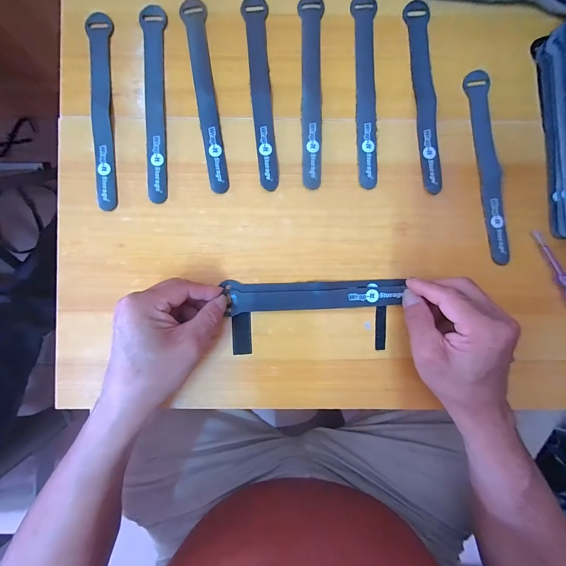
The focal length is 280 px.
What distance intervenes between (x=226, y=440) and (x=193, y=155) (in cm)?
35.5

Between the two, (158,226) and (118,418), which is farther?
(158,226)

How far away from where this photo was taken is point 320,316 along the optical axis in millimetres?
284

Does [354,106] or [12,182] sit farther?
[12,182]

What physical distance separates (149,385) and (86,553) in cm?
15.9

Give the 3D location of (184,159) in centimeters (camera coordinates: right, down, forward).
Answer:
(-10.2, -12.7, 28.4)

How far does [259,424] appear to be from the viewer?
0.389m

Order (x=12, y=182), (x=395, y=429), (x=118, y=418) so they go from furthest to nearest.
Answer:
1. (x=12, y=182)
2. (x=395, y=429)
3. (x=118, y=418)

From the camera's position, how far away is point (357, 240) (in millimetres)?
290

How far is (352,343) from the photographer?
28.6 centimetres

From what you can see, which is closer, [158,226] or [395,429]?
[158,226]

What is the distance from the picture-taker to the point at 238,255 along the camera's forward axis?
0.285 m

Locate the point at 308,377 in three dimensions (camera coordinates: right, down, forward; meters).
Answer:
(0.026, 0.099, 0.283)

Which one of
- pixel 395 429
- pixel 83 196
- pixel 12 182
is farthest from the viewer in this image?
pixel 12 182

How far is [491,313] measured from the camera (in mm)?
235

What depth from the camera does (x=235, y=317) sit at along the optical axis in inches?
11.01

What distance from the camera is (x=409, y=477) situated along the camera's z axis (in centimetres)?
35.7

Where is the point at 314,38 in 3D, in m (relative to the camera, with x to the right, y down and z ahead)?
(0.032, -0.252, 0.294)

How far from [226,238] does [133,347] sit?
13.5 cm

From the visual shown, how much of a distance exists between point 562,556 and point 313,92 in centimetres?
49.1

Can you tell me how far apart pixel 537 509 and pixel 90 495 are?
0.376m

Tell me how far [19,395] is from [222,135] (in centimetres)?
65.4

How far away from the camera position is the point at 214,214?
0.928 feet
